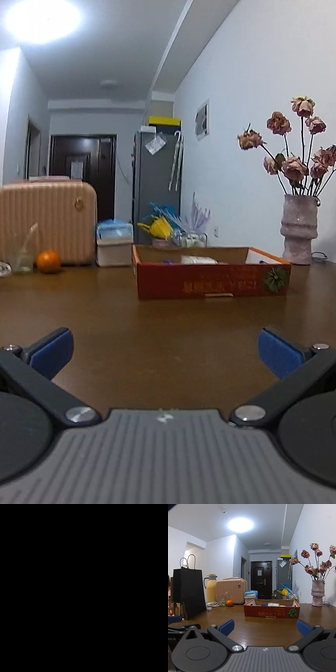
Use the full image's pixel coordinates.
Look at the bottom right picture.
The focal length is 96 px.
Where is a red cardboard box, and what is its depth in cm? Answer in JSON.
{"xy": [271, 612], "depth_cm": 53.9}
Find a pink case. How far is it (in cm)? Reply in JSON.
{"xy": [232, 591], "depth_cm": 85.0}
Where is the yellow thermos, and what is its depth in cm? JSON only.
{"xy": [211, 588], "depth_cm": 85.9}
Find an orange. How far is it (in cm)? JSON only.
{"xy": [229, 603], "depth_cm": 78.9}
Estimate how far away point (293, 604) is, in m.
0.729
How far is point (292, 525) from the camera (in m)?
2.002
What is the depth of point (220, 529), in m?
2.244
